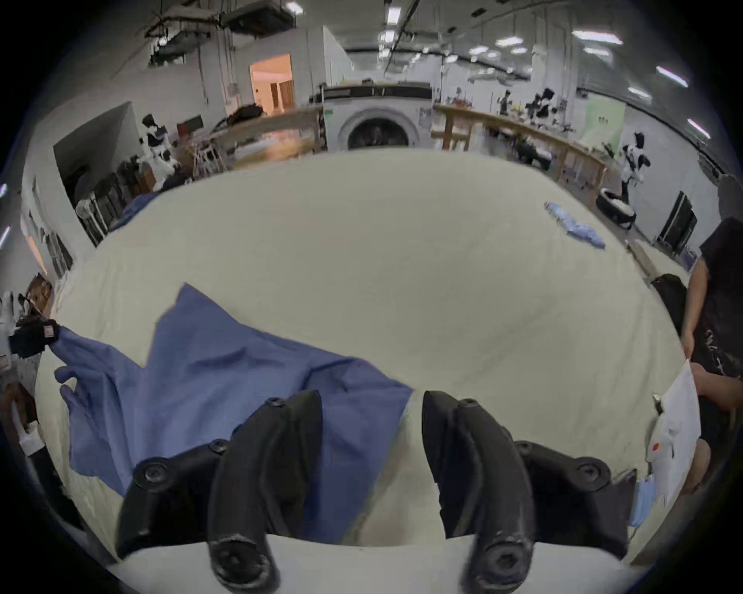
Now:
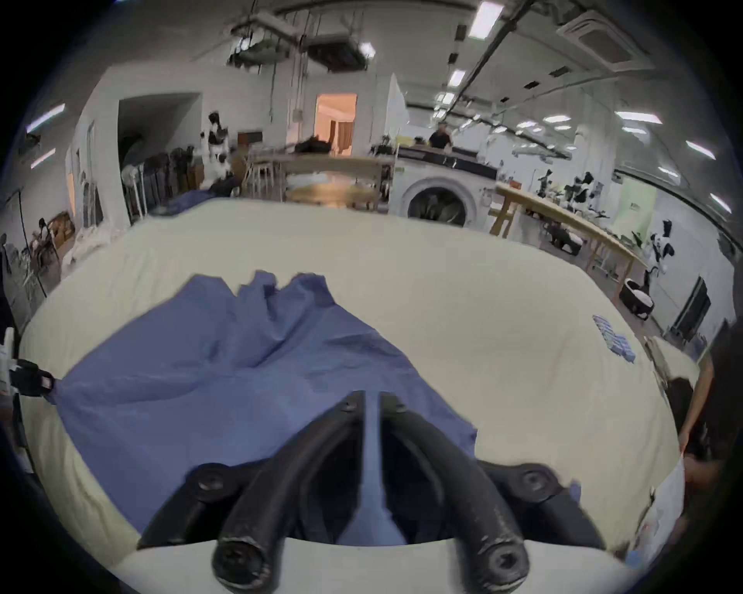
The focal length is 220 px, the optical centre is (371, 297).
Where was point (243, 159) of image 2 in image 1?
[188, 149]
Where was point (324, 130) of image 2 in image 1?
[266, 95]
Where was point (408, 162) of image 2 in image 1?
[336, 102]
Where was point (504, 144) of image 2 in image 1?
[459, 73]
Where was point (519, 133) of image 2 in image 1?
[474, 61]
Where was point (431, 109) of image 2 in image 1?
[375, 50]
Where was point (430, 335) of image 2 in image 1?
[312, 237]
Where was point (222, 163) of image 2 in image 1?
[167, 160]
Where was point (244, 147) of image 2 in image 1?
[186, 137]
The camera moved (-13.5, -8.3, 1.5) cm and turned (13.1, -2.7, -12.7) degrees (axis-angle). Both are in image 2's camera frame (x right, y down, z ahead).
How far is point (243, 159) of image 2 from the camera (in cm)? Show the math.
In image 1: (188, 149)
Lens distortion: too large to triangulate
Depth ≈ 335.4 cm
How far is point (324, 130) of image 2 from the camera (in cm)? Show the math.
In image 1: (266, 95)
Lens distortion: too large to triangulate
Depth ≈ 490.6 cm
